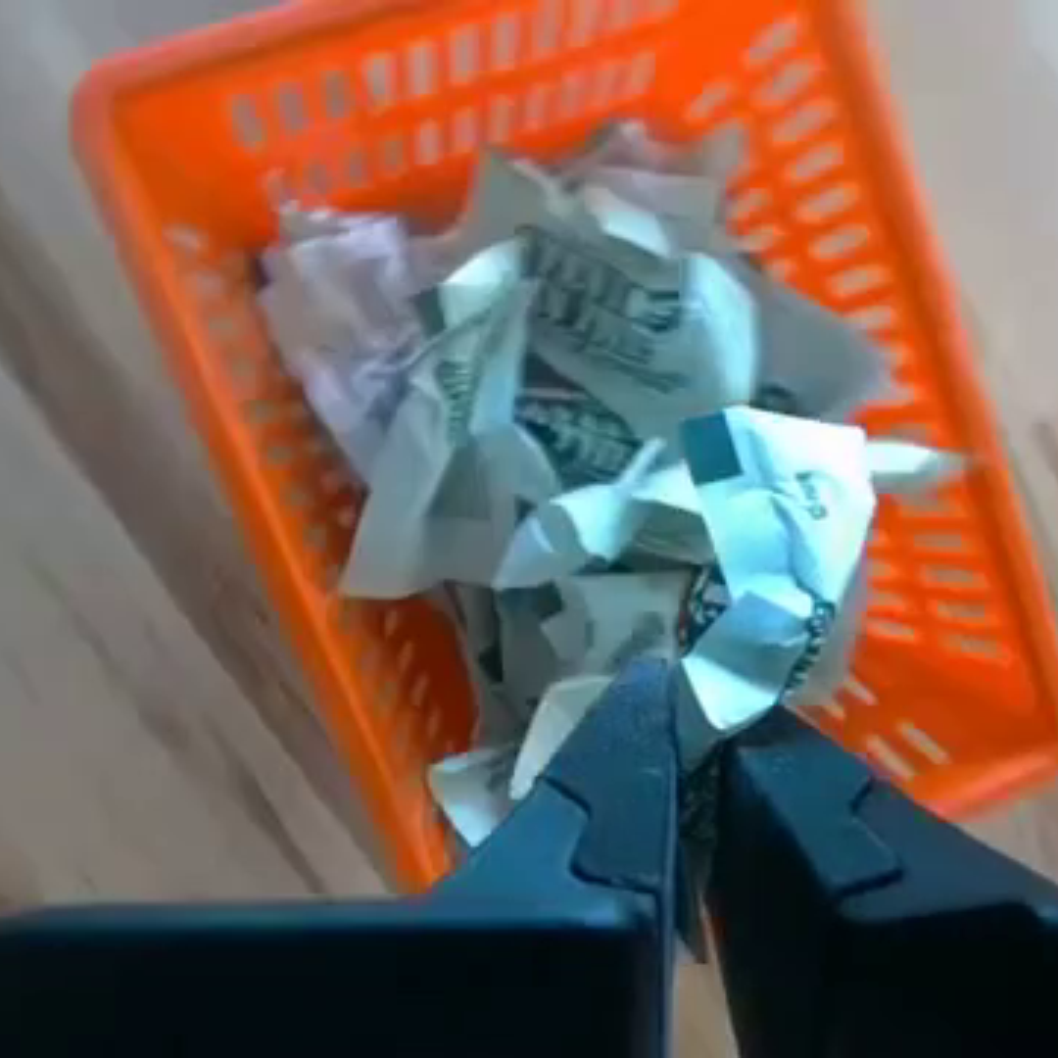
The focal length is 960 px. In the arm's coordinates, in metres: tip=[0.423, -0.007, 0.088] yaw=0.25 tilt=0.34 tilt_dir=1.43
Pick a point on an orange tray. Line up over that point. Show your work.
Orange tray: at (327, 101)
Where the gripper would land: (589, 596)
Error right in the picture ≈ -0.048 m
Error up in the picture ≈ 0.084 m
Picture right, in the arm's axes = (cos(yaw), sin(yaw)) = (cos(0.25), sin(0.25)) = (0.969, 0.247)
Picture up, in the arm's axes = (-sin(yaw), cos(yaw)) = (-0.247, 0.969)
Move = error right * picture right + error up * picture up = -0.048 * (0.969, 0.247) + 0.084 * (-0.247, 0.969) = (-0.067, 0.070) m
New position = tip + move = (0.423, -0.007) + (-0.067, 0.070) = (0.356, 0.063) m
Length of the move = sqrt((-0.067)^2 + 0.070^2) = 0.097 m
Already lined up (within 0.02 m)? 0.097 >= 0.02, so no
